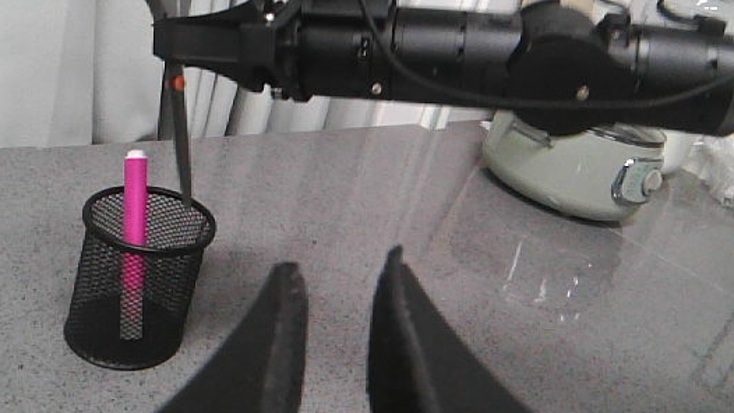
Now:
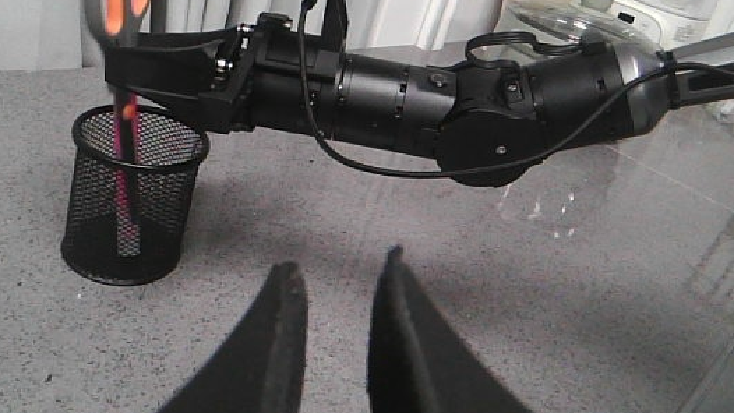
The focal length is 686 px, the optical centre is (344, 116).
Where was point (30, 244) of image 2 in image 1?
[33, 325]
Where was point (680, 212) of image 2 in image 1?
[686, 300]
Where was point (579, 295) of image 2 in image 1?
[586, 386]
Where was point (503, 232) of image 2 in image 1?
[507, 318]
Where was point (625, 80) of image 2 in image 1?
moved
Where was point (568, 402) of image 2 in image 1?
out of view
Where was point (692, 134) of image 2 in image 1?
[696, 218]
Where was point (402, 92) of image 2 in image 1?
moved
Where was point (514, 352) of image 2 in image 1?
out of view
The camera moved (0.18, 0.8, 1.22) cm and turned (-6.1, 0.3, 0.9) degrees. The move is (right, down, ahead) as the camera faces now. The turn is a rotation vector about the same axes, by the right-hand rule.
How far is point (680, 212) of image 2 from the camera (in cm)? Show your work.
In image 1: (686, 300)
Lens distortion: small
Corrected for the turn = (686, 300) rotated by (6.1, -0.3, -0.9) degrees = (676, 218)
Disparity in y = 218 − 212 = 6 px, too small to triangulate
Depth ≈ 83.8 cm
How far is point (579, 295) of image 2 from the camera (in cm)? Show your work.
In image 1: (586, 386)
Lens distortion: small
Corrected for the turn = (586, 386) rotated by (6.1, -0.3, -0.9) degrees = (577, 301)
Disparity in y = 301 − 295 = 6 px, too small to triangulate
Depth ≈ 61.2 cm
